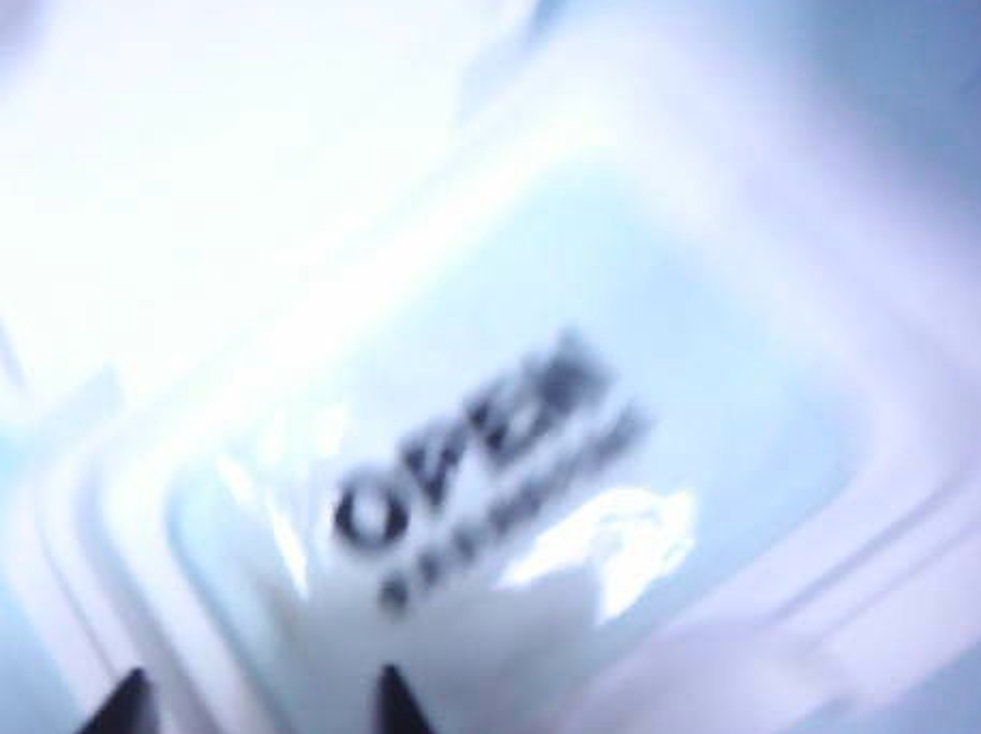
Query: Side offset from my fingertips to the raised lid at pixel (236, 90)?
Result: From here, 1.1 centimetres left.
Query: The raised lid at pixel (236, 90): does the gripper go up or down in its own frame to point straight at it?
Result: Move the gripper up.
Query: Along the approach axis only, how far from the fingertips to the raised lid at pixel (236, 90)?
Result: I'd say 7.8 centimetres.
